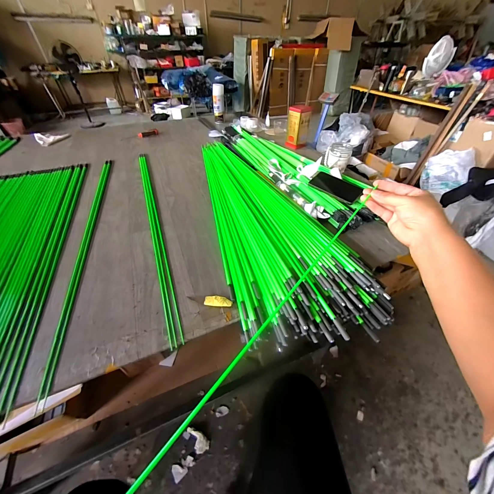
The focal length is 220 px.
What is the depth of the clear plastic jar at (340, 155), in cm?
88.5
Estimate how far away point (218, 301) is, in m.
0.462
